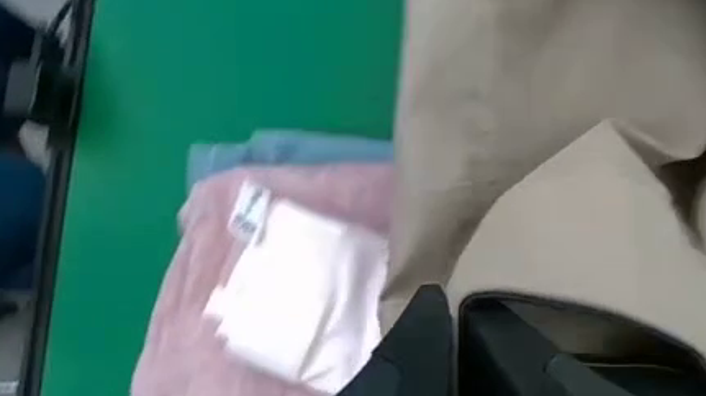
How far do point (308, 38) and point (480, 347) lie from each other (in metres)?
0.459

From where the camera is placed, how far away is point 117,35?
0.531 meters

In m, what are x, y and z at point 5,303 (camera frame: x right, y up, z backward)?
(-0.844, -0.260, -1.334)

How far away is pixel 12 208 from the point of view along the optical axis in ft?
2.413

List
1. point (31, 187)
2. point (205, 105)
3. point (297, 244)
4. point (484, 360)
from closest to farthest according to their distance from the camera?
point (484, 360)
point (297, 244)
point (205, 105)
point (31, 187)

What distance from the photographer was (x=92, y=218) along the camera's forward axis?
0.494m

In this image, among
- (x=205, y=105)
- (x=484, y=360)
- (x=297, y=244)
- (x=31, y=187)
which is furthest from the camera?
(x=31, y=187)

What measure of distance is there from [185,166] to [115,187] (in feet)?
0.224

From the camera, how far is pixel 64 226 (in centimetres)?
49.6

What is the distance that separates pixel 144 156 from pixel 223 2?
163 mm

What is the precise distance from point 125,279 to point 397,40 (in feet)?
1.057

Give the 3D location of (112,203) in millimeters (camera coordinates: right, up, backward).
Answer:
(-216, -6, -494)

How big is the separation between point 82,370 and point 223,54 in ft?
1.013

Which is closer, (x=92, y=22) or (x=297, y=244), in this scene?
(x=297, y=244)

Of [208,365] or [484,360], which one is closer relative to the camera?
[484,360]

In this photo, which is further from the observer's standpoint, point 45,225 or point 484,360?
point 45,225

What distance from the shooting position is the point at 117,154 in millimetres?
504

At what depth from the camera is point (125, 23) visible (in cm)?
53.2

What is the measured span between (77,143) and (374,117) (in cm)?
27.7

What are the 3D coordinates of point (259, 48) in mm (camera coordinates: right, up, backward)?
(-85, 138, -505)

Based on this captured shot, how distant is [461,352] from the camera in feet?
0.273

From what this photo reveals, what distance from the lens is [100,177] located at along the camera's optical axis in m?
0.501

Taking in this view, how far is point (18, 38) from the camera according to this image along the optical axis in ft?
2.898
